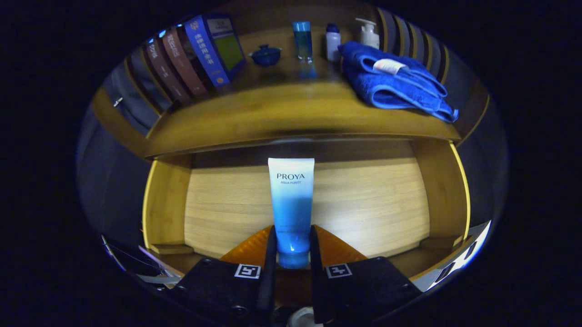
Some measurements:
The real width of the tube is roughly 3.0 centimetres.
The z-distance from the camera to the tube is 10.9 centimetres.
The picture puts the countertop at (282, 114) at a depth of 15.4 centimetres.
